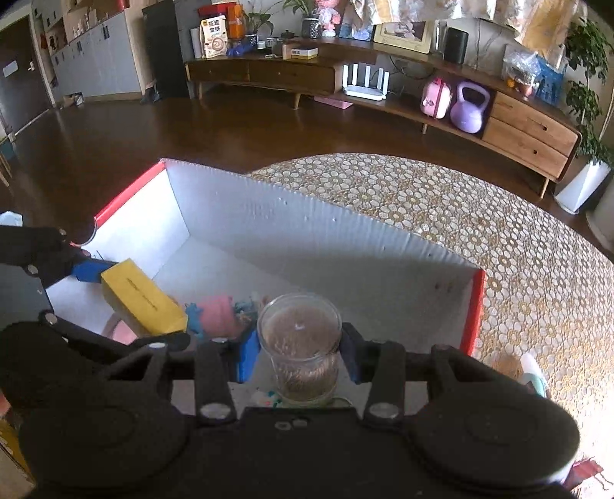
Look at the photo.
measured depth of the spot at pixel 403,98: 143 centimeters
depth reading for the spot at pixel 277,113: 164 centimeters
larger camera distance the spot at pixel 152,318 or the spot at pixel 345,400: the spot at pixel 345,400
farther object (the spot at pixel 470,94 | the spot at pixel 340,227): the spot at pixel 470,94
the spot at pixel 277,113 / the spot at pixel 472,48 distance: 130 centimeters
